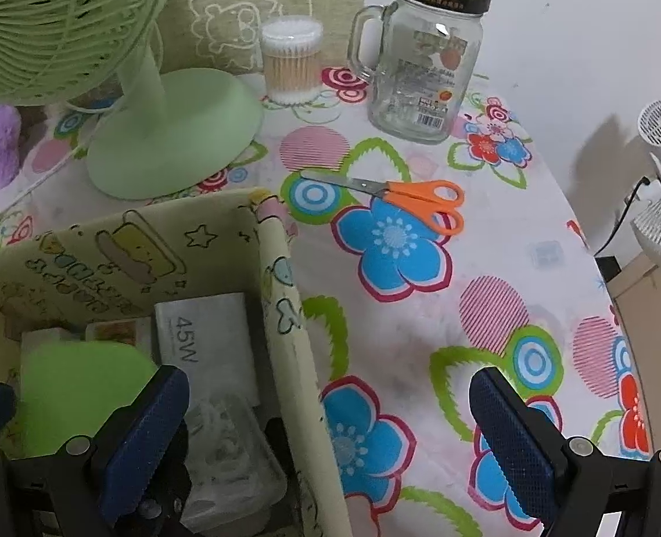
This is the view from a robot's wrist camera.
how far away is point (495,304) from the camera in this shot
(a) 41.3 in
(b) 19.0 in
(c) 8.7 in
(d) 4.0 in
c
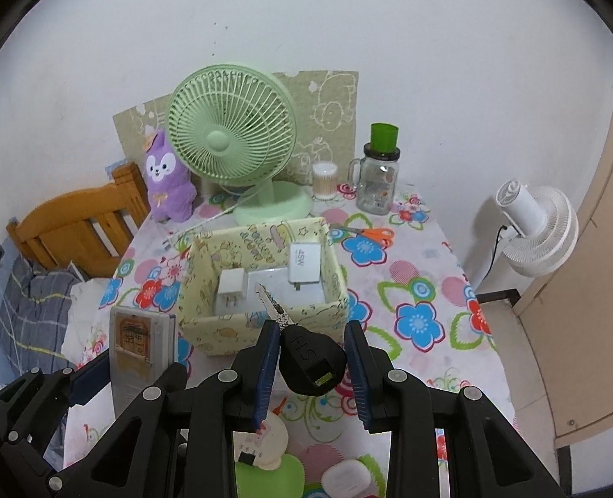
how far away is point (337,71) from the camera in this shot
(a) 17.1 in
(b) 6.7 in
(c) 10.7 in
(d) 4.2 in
a
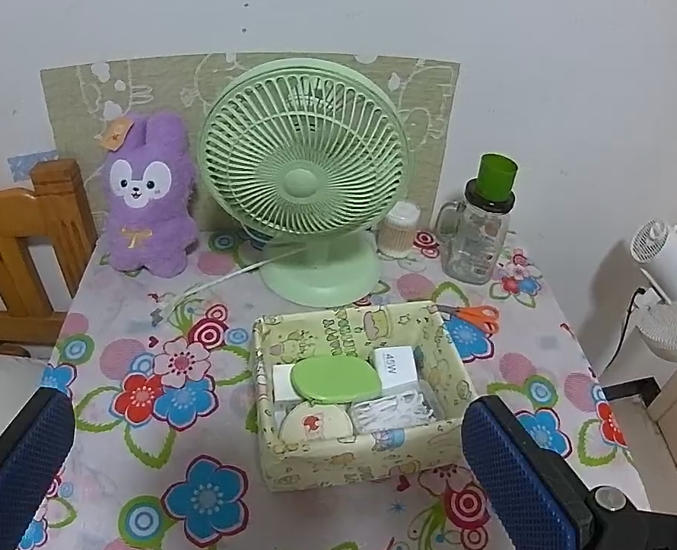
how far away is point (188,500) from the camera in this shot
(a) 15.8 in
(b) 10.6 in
a
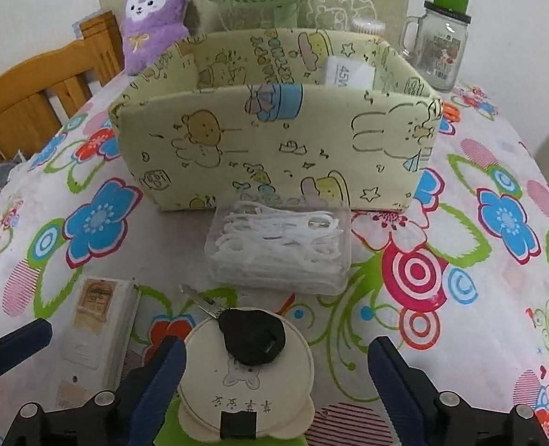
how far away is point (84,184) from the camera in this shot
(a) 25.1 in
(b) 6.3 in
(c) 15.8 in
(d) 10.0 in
d
